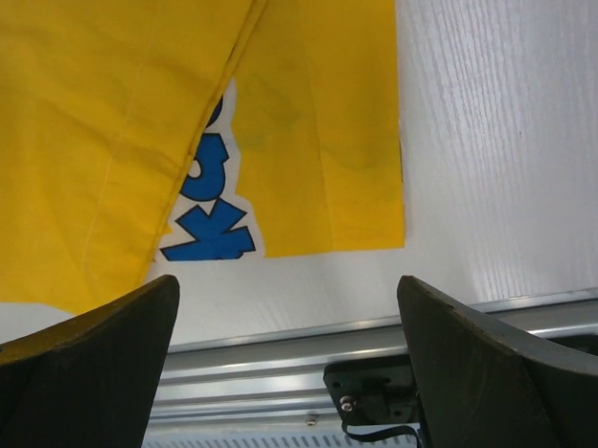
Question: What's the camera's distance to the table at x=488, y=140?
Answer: 19.8 cm

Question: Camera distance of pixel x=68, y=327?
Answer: 8.9 cm

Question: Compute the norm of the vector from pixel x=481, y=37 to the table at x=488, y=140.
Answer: 5.1 cm

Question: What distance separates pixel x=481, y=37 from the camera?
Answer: 17.6 cm

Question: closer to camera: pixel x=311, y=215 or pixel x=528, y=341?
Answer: pixel x=528, y=341

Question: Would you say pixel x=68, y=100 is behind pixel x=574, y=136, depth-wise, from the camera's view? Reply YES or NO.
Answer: YES

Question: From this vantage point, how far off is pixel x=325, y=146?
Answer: 21.4 cm

